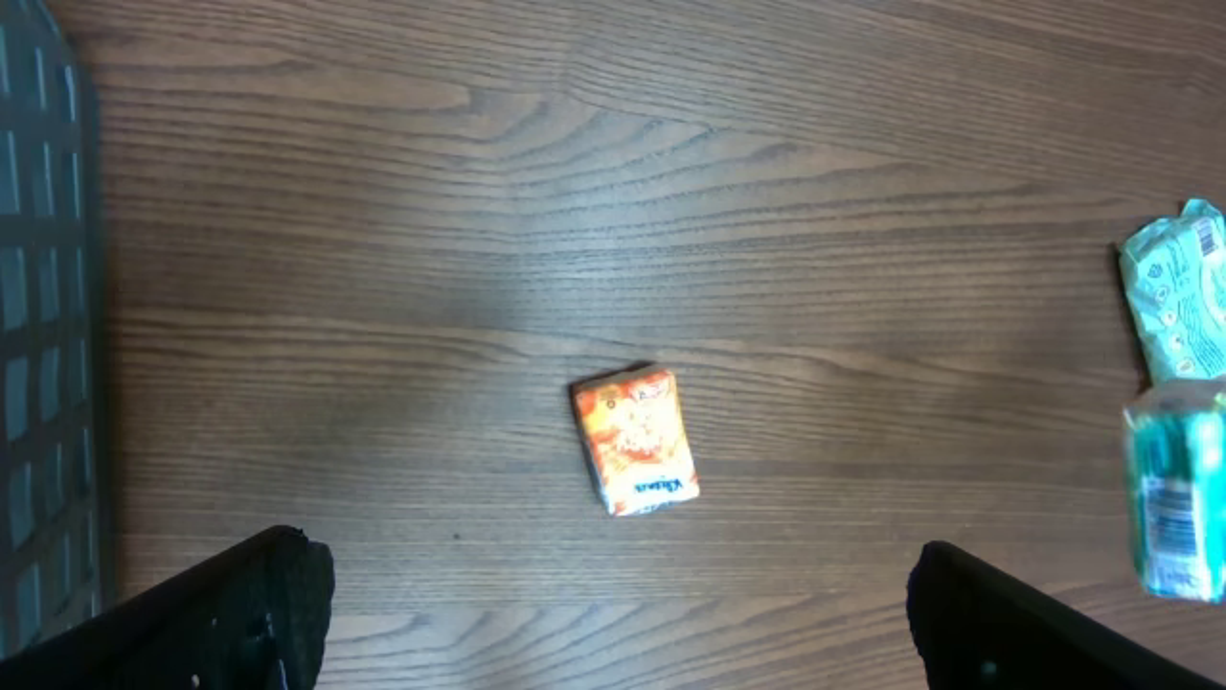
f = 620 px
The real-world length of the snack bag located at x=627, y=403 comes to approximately 78 mm.
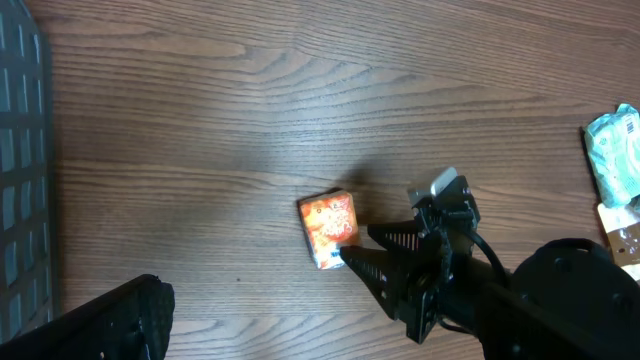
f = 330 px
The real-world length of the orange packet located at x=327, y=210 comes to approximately 77 mm.
